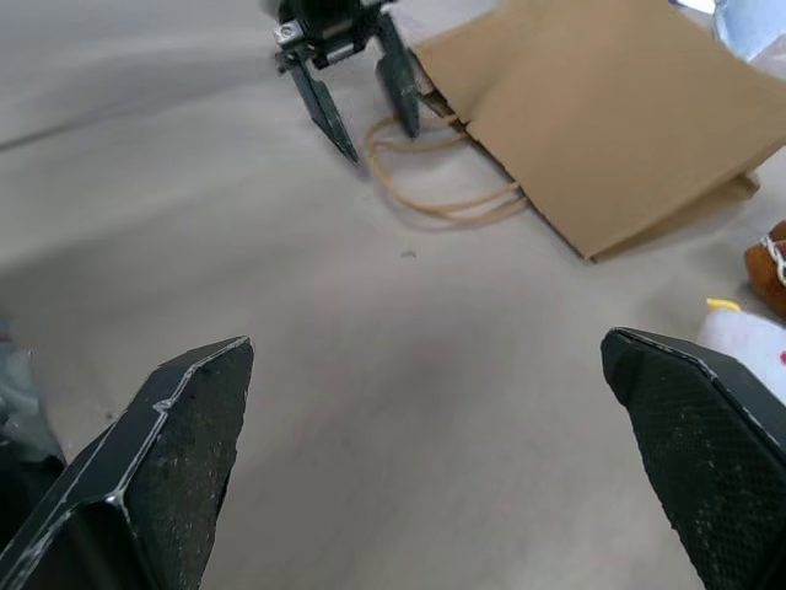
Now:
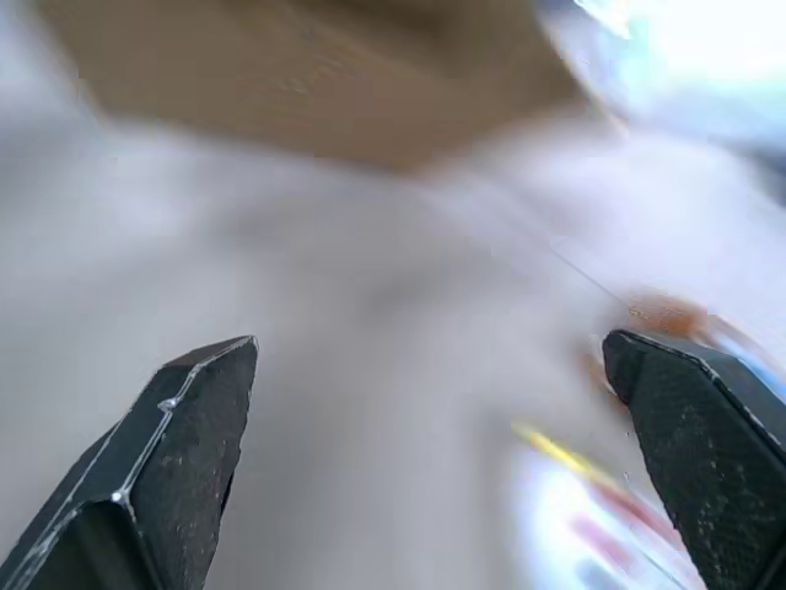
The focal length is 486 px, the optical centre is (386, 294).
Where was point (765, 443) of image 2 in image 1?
on the gripper
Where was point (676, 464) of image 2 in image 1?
on the gripper
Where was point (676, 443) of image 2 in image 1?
on the gripper
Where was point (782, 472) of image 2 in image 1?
on the gripper
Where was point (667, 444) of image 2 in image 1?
on the gripper
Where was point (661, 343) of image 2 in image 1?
on the gripper
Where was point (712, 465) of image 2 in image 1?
on the gripper
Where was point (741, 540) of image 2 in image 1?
on the gripper
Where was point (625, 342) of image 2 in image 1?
on the gripper
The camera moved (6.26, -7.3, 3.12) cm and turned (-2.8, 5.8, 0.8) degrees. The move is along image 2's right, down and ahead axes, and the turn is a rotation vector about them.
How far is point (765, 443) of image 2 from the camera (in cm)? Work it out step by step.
In image 1: it moves with the camera, so can't triangulate
Depth by eye ≈ 6.0 cm
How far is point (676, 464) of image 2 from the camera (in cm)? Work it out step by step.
In image 1: it moves with the camera, so can't triangulate
Depth by eye ≈ 7.8 cm
